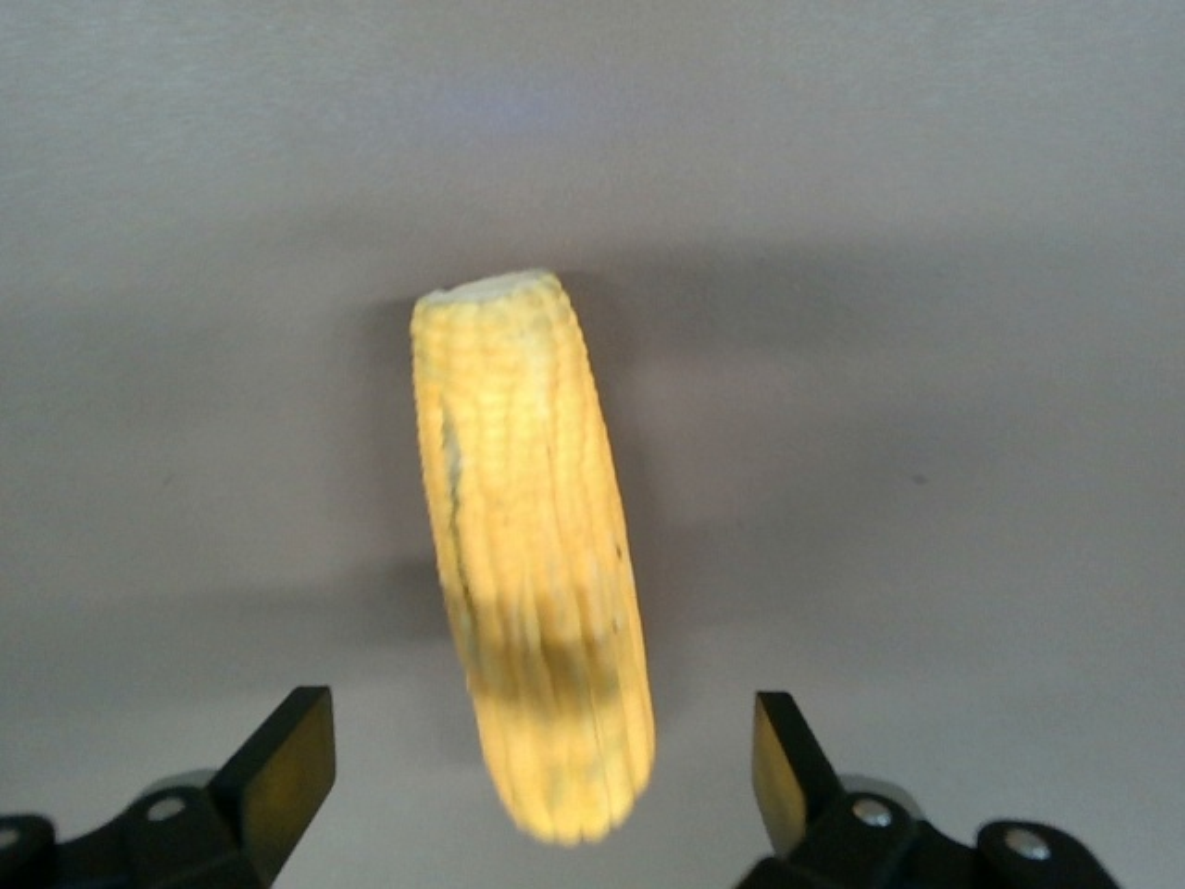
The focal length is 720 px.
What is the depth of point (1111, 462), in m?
0.231
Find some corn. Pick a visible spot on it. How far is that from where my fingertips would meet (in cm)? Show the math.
Where the fingertips would meet: pixel (550, 708), depth ≈ 16.4 cm
Corn: pixel (521, 482), depth ≈ 16.4 cm
Ahead = object depth - fingertip depth = 16.4 - 16.4 = 0.0 cm
Right of the fingertips ≈ -0.7 cm
Down from the fingertips ≈ -5.2 cm
Distance = √(ahead² + right² + down²) = √(0.0² + (-0.7)² + (-5.2)²) = 5.2 cm
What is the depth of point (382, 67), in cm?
16.5
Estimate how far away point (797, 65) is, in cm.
17.7
